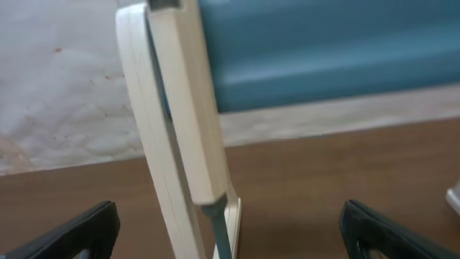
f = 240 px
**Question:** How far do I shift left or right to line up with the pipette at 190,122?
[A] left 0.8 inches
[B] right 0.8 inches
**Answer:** [A] left 0.8 inches

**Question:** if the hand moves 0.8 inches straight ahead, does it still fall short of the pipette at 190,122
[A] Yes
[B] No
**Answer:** [A] Yes

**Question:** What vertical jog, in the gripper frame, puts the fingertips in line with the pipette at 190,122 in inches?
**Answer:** Up 0.8 inches.

